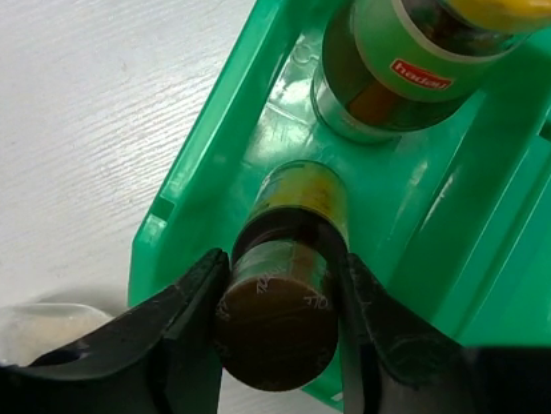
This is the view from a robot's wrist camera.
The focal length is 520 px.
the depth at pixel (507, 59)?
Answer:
Somewhere near 20.1 cm.
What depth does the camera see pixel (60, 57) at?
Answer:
Maybe 26.2 cm.
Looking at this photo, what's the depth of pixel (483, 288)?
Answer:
About 18.9 cm from the camera.
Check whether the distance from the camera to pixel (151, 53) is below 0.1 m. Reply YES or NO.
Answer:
NO.
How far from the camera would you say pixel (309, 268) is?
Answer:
Close to 12.0 cm.
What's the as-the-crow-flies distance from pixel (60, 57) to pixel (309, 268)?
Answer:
They're about 20.3 cm apart.
